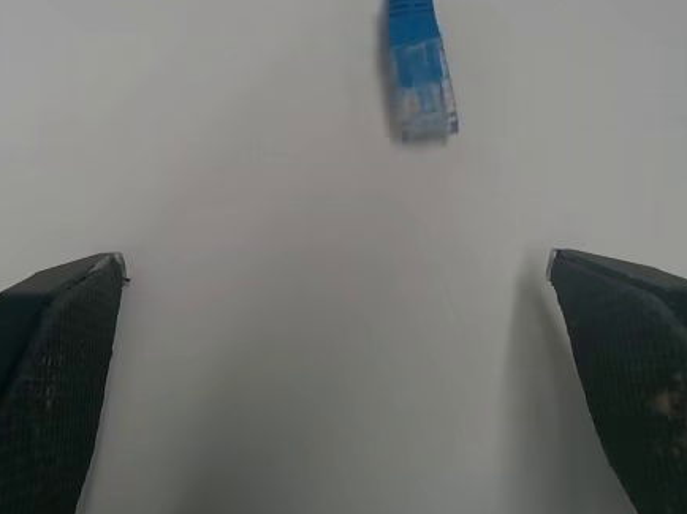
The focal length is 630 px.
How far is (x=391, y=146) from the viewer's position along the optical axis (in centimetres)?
12.4

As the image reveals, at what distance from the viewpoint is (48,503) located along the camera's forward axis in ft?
0.224

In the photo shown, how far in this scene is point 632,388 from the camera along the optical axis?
0.266 ft

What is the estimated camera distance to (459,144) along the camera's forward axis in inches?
4.93

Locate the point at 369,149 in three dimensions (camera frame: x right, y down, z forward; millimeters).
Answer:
(5, -21, 123)

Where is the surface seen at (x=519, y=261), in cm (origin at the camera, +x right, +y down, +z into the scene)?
(3.1, 0.1, 11.4)

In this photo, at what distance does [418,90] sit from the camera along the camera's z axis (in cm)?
12.2

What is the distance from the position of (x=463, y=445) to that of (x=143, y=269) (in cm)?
5.9

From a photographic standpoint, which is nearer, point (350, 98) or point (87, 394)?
point (87, 394)

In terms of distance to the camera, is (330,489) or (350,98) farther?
(350,98)

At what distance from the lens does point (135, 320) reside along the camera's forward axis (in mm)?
101

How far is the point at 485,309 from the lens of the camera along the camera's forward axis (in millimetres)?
110

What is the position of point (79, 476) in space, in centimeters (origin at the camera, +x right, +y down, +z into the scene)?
(-3.3, 2.8, 7.8)

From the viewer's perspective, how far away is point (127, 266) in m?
0.105

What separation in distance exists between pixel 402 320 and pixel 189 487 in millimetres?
43

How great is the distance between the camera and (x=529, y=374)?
4.16 inches

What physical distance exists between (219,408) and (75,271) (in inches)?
1.22

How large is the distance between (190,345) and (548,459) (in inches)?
2.29

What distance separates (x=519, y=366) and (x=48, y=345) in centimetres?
7.3

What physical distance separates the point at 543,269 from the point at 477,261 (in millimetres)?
12

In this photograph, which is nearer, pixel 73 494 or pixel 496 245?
pixel 73 494
